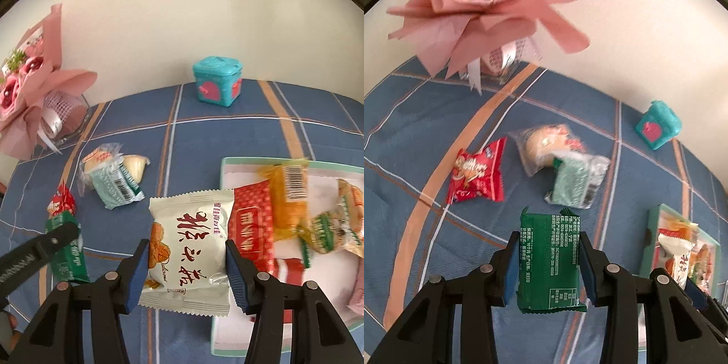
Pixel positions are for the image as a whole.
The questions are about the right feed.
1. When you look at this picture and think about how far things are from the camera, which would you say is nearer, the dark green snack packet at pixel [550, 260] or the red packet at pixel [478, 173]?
the dark green snack packet
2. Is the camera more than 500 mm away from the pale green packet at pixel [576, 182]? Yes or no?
no
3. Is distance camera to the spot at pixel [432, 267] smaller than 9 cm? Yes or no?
no
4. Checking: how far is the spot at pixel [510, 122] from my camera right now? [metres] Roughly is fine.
about 0.26 m
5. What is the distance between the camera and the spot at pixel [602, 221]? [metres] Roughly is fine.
about 0.23 m
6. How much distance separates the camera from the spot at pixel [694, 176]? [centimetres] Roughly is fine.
about 35 cm
